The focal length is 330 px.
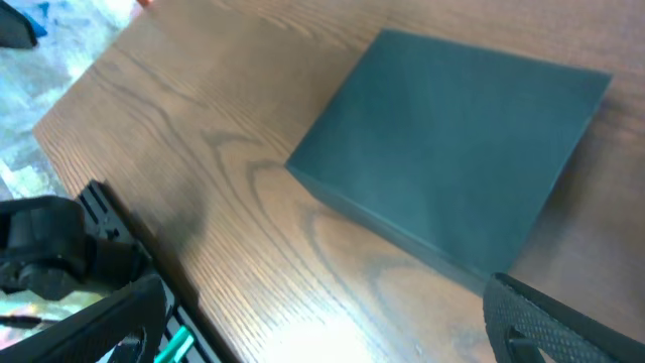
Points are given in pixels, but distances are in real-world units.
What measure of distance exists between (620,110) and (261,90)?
0.421 meters

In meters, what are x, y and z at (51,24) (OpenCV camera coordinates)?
(-0.584, -0.339, 0.707)

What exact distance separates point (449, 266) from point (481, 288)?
1.17 inches

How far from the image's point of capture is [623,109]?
0.301m

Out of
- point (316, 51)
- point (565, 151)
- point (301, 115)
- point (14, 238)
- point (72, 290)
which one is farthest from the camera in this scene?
point (316, 51)

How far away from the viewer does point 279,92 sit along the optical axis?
47.7cm

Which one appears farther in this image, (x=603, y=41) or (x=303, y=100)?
(x=303, y=100)

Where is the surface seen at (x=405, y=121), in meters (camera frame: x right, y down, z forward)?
(0.075, -0.051, 0.283)

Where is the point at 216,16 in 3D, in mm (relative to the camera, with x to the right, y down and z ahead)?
(-201, -317, 632)

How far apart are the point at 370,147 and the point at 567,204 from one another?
18.2 cm

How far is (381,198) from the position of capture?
0.264m

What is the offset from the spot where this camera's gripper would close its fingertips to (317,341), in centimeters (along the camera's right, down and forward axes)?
(-0.1, 12.2, 22.1)

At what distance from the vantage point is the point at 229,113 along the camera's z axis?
0.500 meters

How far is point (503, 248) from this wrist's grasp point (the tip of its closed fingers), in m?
0.173

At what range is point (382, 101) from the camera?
0.990ft

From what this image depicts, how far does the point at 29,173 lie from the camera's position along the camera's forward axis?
2.599 feet

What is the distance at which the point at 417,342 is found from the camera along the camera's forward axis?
285 millimetres

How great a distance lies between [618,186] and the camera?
0.278 m

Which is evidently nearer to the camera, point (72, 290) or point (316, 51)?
point (72, 290)

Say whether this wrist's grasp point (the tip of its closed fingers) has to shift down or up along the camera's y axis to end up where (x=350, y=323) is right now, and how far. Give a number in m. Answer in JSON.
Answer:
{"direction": "down", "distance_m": 0.102}

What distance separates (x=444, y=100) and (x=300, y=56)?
0.280m

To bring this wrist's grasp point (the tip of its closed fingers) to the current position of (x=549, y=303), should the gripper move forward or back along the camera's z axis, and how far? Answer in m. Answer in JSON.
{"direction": "back", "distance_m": 0.021}

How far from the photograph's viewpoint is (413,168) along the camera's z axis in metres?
0.263

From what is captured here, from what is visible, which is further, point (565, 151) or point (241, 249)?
point (241, 249)

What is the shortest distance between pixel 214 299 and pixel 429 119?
0.303 metres

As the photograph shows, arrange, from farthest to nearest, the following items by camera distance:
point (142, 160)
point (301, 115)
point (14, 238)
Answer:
point (142, 160), point (301, 115), point (14, 238)

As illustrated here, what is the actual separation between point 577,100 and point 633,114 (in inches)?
4.52
